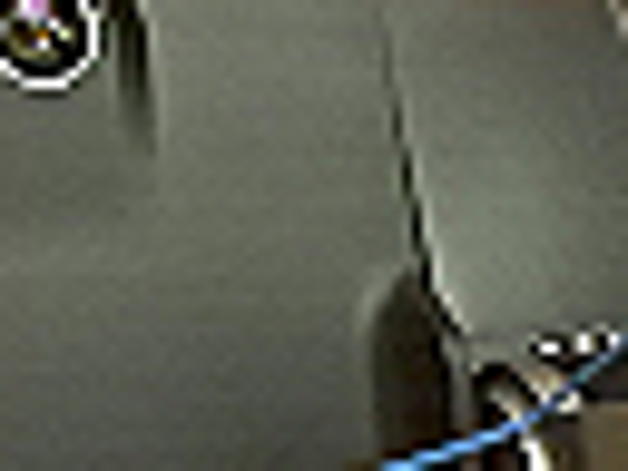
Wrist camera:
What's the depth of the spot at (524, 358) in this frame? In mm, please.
about 363 millimetres
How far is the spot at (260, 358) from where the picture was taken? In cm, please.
about 41.1 centimetres
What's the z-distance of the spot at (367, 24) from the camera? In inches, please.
about 18.8 inches
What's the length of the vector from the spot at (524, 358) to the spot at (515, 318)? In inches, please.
about 4.1 inches
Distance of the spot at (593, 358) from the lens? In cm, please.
about 36.8 centimetres
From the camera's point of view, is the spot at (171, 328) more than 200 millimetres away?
yes
